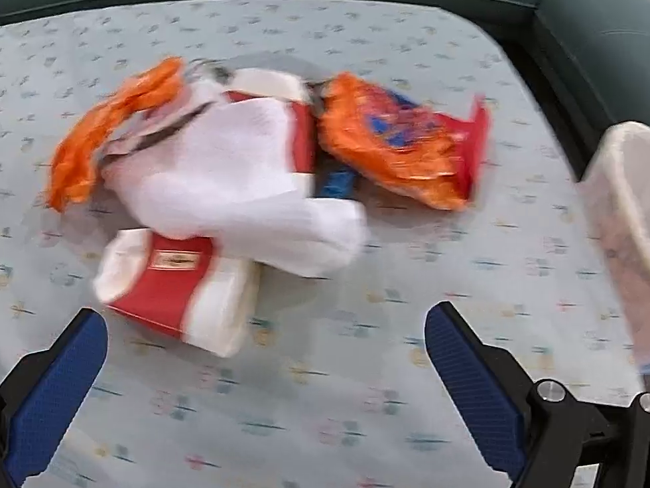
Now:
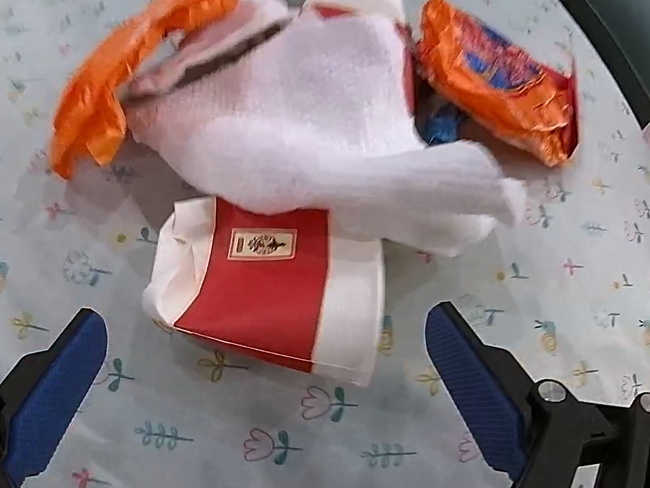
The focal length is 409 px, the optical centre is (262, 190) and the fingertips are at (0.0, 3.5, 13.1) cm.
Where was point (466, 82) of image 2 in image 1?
[353, 143]
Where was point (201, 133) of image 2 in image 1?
[142, 184]
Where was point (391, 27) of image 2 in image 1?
[282, 106]
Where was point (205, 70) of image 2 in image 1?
[156, 138]
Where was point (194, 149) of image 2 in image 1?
[137, 195]
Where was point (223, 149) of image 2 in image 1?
[153, 196]
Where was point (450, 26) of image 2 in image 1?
[349, 96]
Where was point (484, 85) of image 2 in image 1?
[373, 144]
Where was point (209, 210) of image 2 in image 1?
[143, 237]
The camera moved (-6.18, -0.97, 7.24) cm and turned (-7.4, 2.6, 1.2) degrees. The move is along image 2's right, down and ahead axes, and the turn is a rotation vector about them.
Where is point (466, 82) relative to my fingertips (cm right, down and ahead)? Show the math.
Same point in image 1: (353, 143)
Lens distortion: too large to triangulate
Estimated depth ≈ 20.1 cm
Right of the camera ≈ 11.3 cm
Down from the camera ≈ -6.0 cm
Offset = (right, down, depth) - fingertips = (11.3, -6.0, 20.1) - (0.0, 3.5, 13.1) = (11.3, -9.5, 7.0) cm
If I closed now, would that point be between the fingertips? no
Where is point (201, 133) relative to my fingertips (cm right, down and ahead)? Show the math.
Same point in image 1: (142, 184)
Lens distortion: small
Without the rotation = (142, 184) rotated by (7.4, -2.6, -1.2) degrees = (120, 133)
Parallax in x = 120 - 201 = -81 px
Pixels from centre = 120 - 262 = -142 px
Depth = (focal length · move right - pixels from centre · move ahead) / parallax = (409 · (-6.18) - (-142) · 7.24) / (-81) = (-2527.62 - (-1028.08)) / (-81) = -1499.54 / (-81) = 18.5 cm
Right of the camera = (x - centre x) · depth / focal length = (201 - 262) · 18.5 / 409 = -2.8 cm
Down from the camera = (y - centre y) · depth / focal length = (133 - 190) · 18.5 / 409 = -2.6 cm
Offset = (right, down, depth) - fingertips = (-2.8, -2.6, 18.5) - (0.0, 3.5, 13.1) = (-2.8, -6.1, 5.4) cm
If I closed now, would that point be between the fingertips? no
